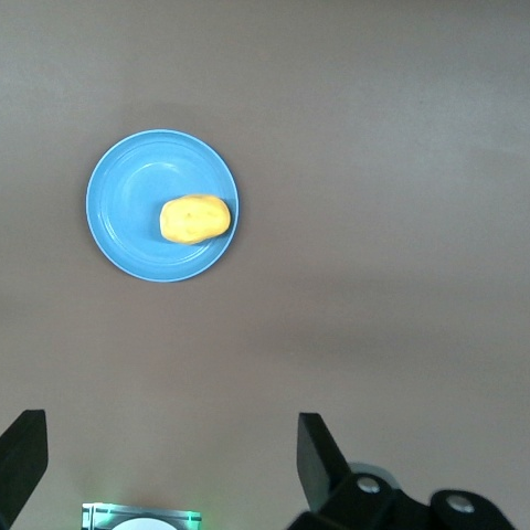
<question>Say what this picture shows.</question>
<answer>The picture looks down on a blue plate with a lumpy yellow object on it, with black parts of a gripper visible along the bottom edge.</answer>
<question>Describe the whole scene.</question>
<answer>A blue plate holding a yellow, potato-like object sits on a plain grey-brown surface. Black gripper parts reach in from the bottom left and bottom right. Between them, at the bottom edge, is part of a clear, greenish-edged piece with something white and rounded on it.</answer>
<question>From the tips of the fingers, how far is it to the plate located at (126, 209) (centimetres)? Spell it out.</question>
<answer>forty-five centimetres</answer>
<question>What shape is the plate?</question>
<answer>Round, like a circle.</answer>
